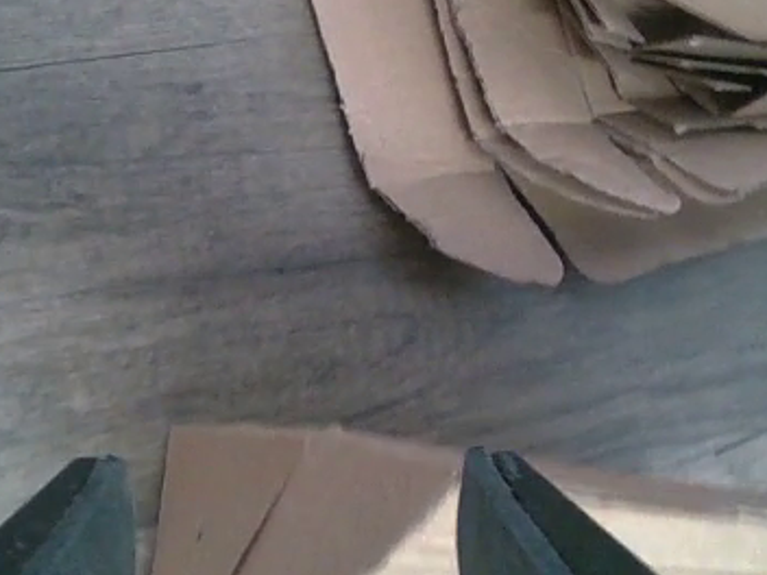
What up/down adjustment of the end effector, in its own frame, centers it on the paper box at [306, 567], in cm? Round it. Down: 4 centimeters.
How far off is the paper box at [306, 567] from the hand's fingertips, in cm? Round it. Approximately 5 centimeters.
